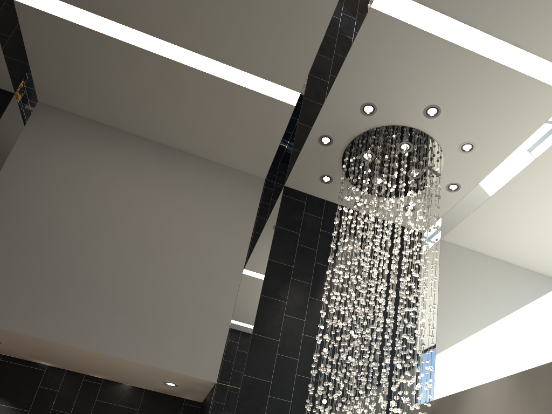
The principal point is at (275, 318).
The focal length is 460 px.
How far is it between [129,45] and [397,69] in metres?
2.97

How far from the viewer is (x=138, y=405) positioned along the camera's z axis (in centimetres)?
648

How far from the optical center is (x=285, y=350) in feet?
19.6

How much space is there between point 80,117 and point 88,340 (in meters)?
3.19

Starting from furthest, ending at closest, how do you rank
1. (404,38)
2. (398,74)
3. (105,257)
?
(105,257), (398,74), (404,38)

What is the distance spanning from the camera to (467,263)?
7.35m

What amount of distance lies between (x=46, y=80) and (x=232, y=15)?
8.97 ft

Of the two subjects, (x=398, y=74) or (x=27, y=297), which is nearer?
(x=398, y=74)

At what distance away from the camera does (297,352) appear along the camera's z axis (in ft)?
19.7

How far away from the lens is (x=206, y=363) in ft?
18.4

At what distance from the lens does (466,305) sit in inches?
277

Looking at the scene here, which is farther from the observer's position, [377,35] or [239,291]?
[239,291]

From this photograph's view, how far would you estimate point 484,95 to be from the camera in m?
5.00

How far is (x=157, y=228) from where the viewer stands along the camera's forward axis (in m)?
6.07

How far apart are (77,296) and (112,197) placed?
4.77ft

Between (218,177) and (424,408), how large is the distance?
429cm

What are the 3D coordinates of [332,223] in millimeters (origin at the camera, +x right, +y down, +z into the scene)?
(835, -1411, 6890)

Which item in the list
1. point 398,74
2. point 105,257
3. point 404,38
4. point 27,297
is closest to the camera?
point 404,38

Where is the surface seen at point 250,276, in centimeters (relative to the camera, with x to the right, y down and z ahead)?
(-34, -57, 620)

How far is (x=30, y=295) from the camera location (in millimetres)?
5333

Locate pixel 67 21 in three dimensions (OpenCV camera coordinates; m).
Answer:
(-2.28, -3.25, 5.08)

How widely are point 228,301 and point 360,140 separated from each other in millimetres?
2630
